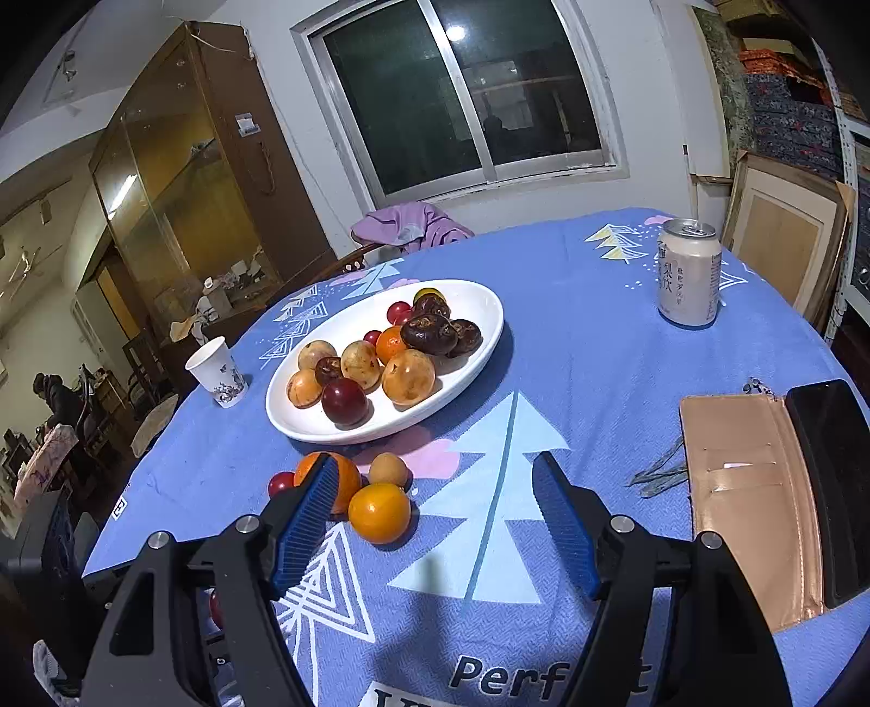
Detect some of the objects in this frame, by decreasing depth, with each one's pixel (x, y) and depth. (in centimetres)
- purple cloth: [415, 226]; 107.9 cm
- red cherry tomato: [398, 308]; 38.7 cm
- white paper cup: [213, 365]; 37.3 cm
- white oval plate: [473, 301]; 35.5 cm
- small brown round fruit: [310, 354]; 34.5 cm
- small brown round fruit: [328, 369]; 31.5 cm
- small brown round fruit: [303, 389]; 31.5 cm
- orange fruit: [390, 343]; 29.9 cm
- small brown round fruit: [469, 335]; 29.9 cm
- small brown round fruit: [359, 362]; 29.2 cm
- small brown round fruit: [433, 334]; 27.4 cm
- small brown round fruit: [408, 378]; 25.7 cm
- red cherry tomato: [281, 481]; 22.8 cm
- small brown round fruit: [386, 467]; 21.5 cm
- orange fruit: [349, 481]; 20.8 cm
- silver beverage can: [689, 250]; 20.6 cm
- orange fruit: [379, 513]; 17.7 cm

